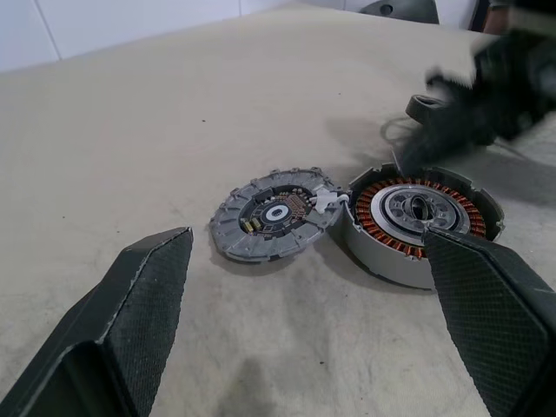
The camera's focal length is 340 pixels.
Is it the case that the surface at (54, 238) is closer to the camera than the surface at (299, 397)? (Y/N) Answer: N
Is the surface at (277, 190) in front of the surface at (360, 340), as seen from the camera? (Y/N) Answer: N
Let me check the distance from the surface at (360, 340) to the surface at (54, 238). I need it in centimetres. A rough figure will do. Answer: 21
